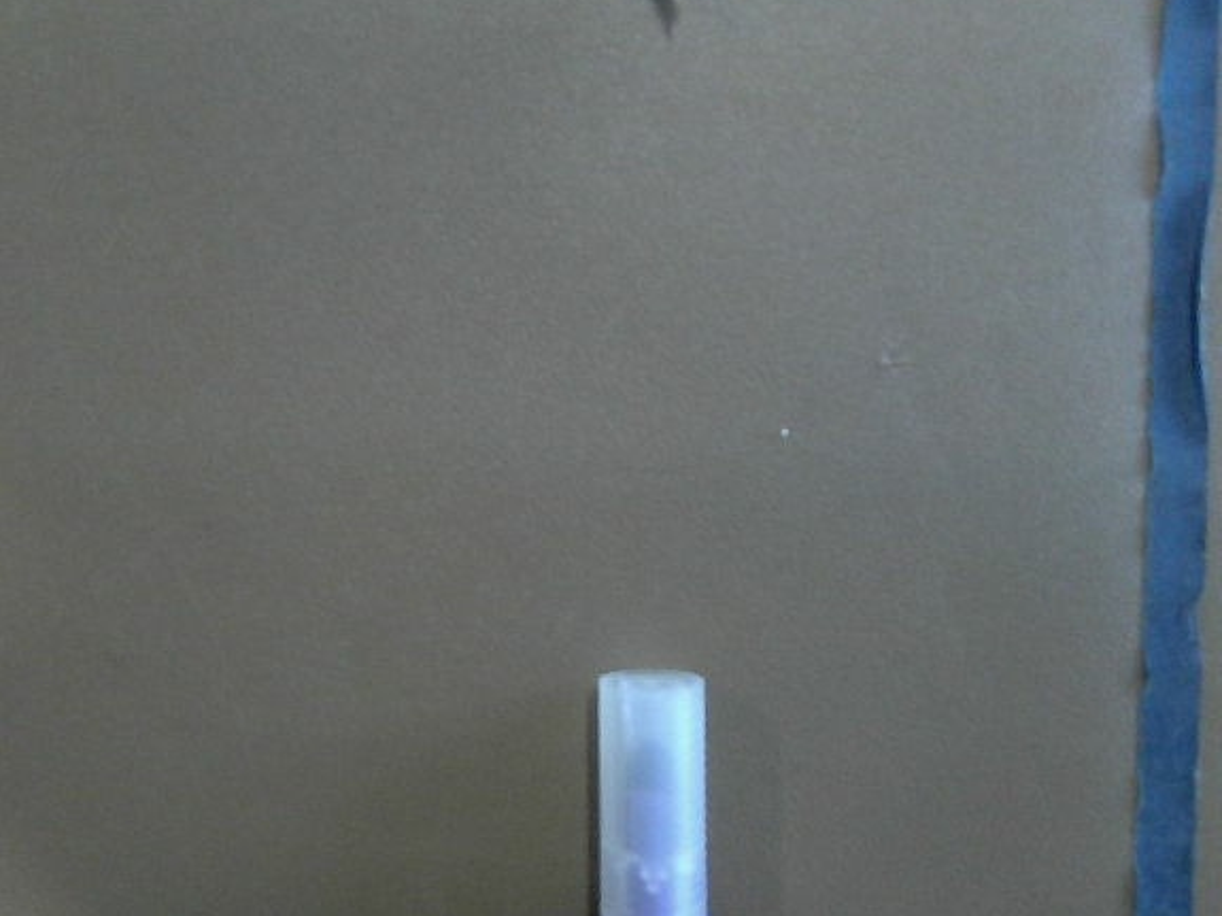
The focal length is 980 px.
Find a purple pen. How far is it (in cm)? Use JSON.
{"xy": [653, 787], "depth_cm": 14.3}
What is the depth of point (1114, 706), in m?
0.156
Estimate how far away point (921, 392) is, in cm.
15.5
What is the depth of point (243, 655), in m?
0.152
